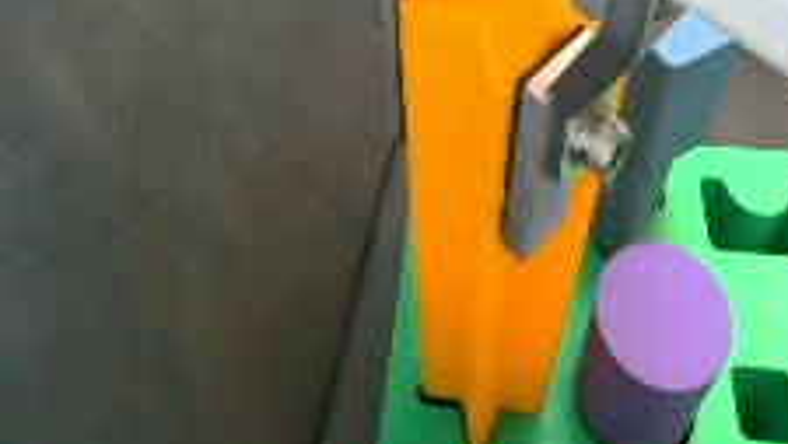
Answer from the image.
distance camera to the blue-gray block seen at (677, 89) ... 0.21 m
